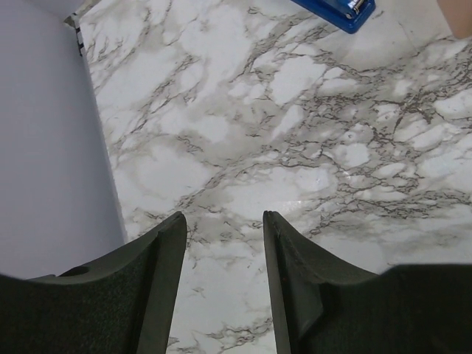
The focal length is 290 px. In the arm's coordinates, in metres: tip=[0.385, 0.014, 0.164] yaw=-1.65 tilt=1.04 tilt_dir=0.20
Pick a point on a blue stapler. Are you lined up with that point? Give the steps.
Blue stapler: at (348, 15)
Going straight down, the gripper lands at: (294, 213)
Error right in the image ~ 0.060 m
Error up in the image ~ 0.171 m
Image right, in the arm's axes = (cos(yaw), sin(yaw)) = (cos(-1.65), sin(-1.65)) = (-0.079, -0.997)
Image up, in the arm's axes = (-sin(yaw), cos(yaw)) = (0.997, -0.079)
Move = error right * image right + error up * image up = 0.060 * (-0.079, -0.997) + 0.171 * (0.997, -0.079) = (0.166, -0.073) m
Target = tip + move = (0.385, 0.014) + (0.166, -0.073) = (0.551, -0.059) m
Length of the move = sqrt(0.166**2 + (-0.073)**2) = 0.181 m
Lined up (within 0.02 m)? 0.181 >= 0.02, so no
